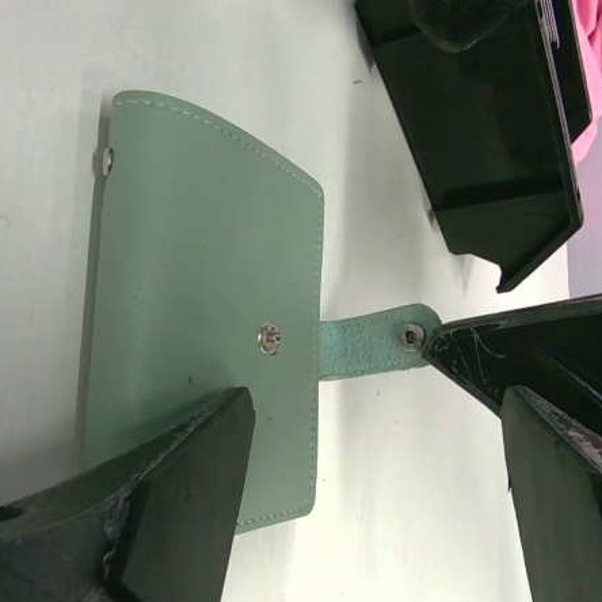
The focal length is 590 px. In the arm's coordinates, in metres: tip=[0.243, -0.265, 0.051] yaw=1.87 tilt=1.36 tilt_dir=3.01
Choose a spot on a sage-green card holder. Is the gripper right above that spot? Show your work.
Sage-green card holder: at (210, 204)
Going straight down, the gripper lands at: (271, 405)
Error right in the picture ≈ -0.030 m
Error up in the picture ≈ 0.047 m
Picture right, in the arm's axes = (cos(yaw), sin(yaw)) = (cos(1.87), sin(1.87)) = (-0.295, 0.956)
Picture up, in the arm's axes = (-sin(yaw), cos(yaw)) = (-0.956, -0.295)
Move = error right · picture right + error up · picture up = -0.030 · (-0.295, 0.956) + 0.047 · (-0.956, -0.295) = (-0.036, -0.043) m
Goal = tip + move = (0.243, -0.265) + (-0.036, -0.043) = (0.207, -0.308) m
Distance to move = √((-0.036)² + (-0.043)²) = 0.056 m
Lined up (within 0.02 m)? 0.056 ≥ 0.02, so no
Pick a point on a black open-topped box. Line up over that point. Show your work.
Black open-topped box: at (486, 101)
Going straight down, the gripper lands at: (271, 405)
Error right in the picture ≈ 0.103 m
Error up in the picture ≈ 0.143 m
Picture right, in the arm's axes = (cos(yaw), sin(yaw)) = (cos(1.87), sin(1.87)) = (-0.295, 0.956)
Picture up, in the arm's axes = (-sin(yaw), cos(yaw)) = (-0.956, -0.295)
Move = error right · picture right + error up · picture up = 0.103 · (-0.295, 0.956) + 0.143 · (-0.956, -0.295) = (-0.167, 0.056) m
Goal = tip + move = (0.243, -0.265) + (-0.167, 0.056) = (0.076, -0.209) m
Distance to move = √((-0.167)² + 0.056²) = 0.176 m
Lined up before the move (within 0.02 m)? 0.176 ≥ 0.02, so no
